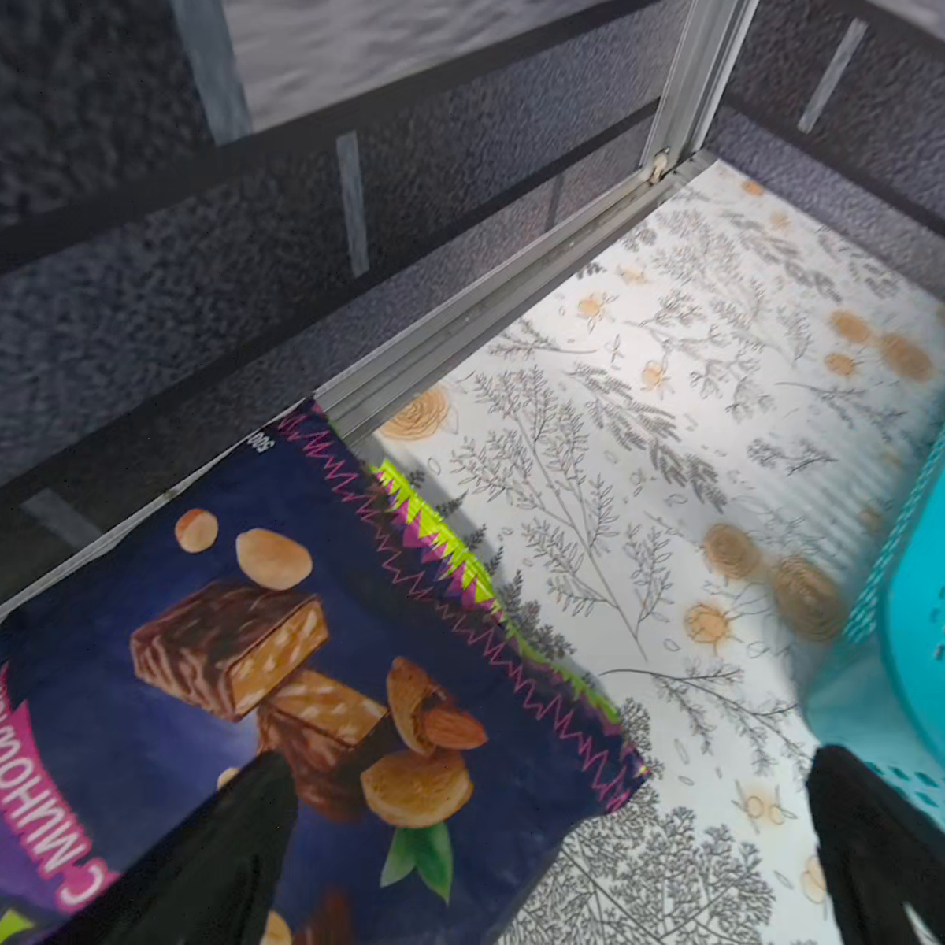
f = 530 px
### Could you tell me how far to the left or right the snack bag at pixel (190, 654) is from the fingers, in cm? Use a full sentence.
For the fingers to line up with the snack bag at pixel (190, 654), the hand should shift 10.2 centimeters to the left.

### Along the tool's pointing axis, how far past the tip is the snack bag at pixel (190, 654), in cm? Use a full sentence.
The approach-axis offset between the TCP and the snack bag at pixel (190, 654) is 5.2 centimeters.

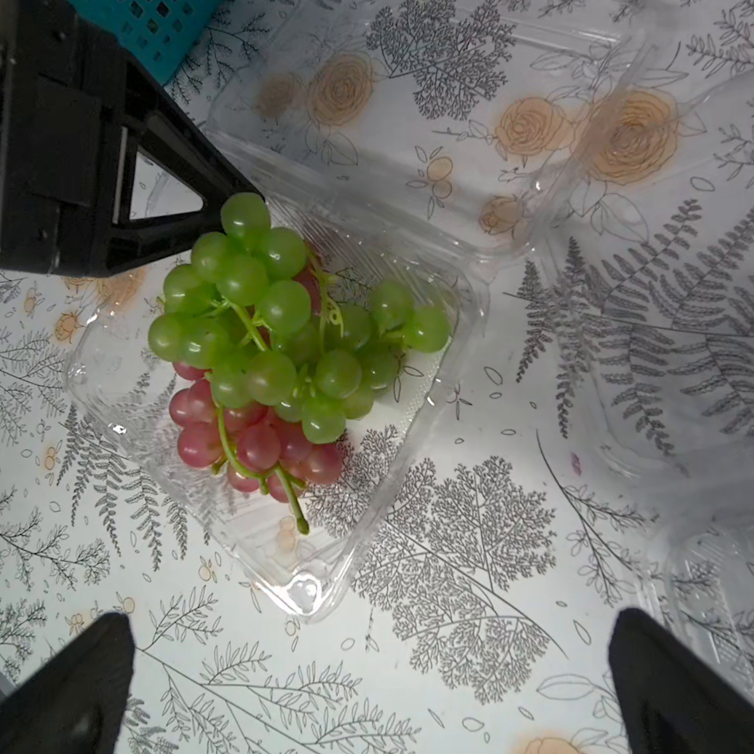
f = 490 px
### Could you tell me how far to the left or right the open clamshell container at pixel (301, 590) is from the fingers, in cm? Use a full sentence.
For the fingers to line up with the open clamshell container at pixel (301, 590), the hand should shift 3.1 centimeters to the left.

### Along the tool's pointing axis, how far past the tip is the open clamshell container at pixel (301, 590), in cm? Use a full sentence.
The approach-axis offset between the TCP and the open clamshell container at pixel (301, 590) is 10.1 centimeters.

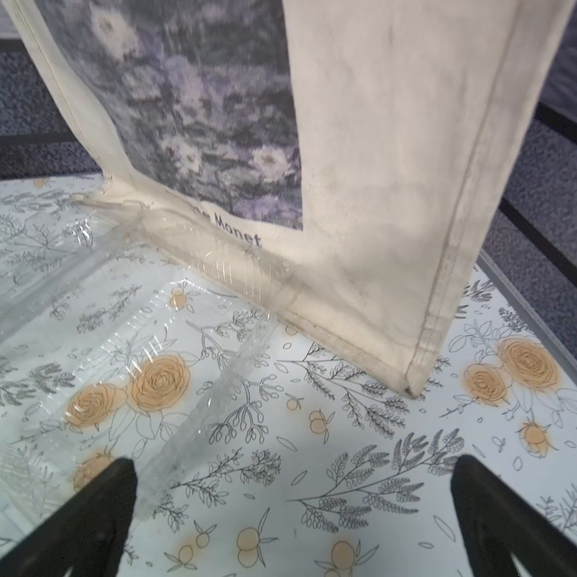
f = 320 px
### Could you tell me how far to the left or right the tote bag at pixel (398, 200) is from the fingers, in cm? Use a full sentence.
For the fingers to line up with the tote bag, the hand should shift 5.4 centimeters to the right.

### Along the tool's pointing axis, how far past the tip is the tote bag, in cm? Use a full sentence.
The approach-axis offset between the TCP and the tote bag is 10.5 centimeters.

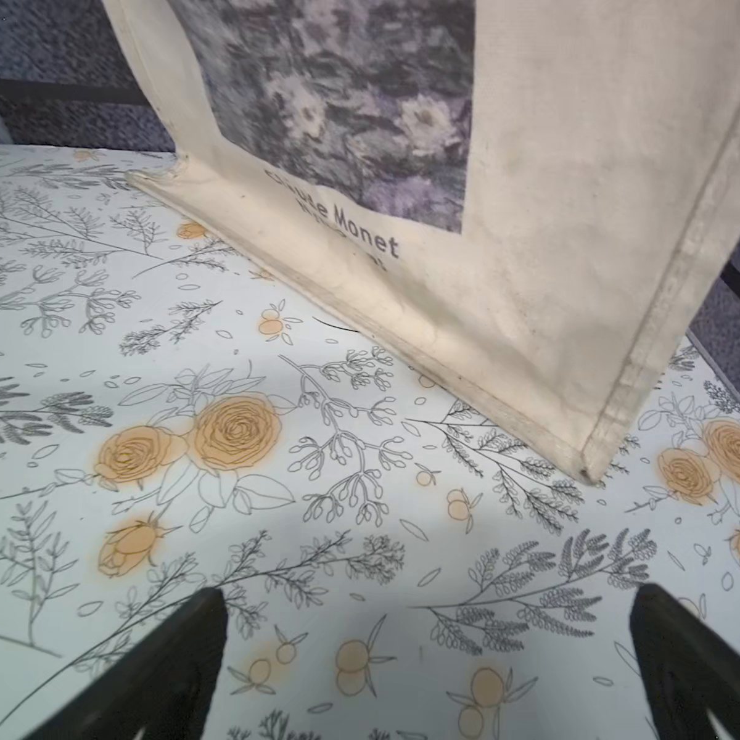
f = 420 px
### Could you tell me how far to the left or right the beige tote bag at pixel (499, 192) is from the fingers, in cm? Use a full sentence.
For the fingers to line up with the beige tote bag, the hand should shift 3.1 centimeters to the right.

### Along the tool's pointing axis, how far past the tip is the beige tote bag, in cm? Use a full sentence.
The approach-axis offset between the TCP and the beige tote bag is 12.5 centimeters.

